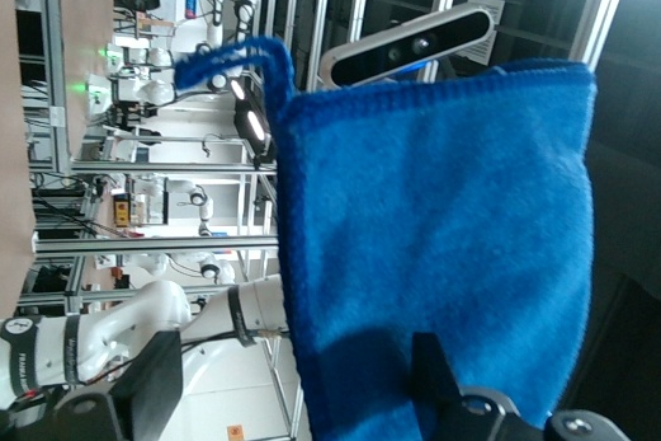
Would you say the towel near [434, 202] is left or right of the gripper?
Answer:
Right.
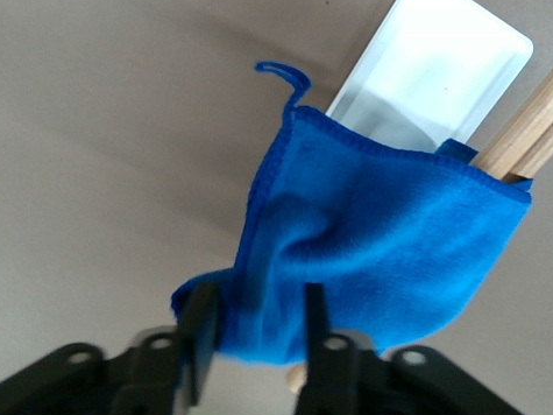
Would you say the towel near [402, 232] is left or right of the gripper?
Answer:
Right.
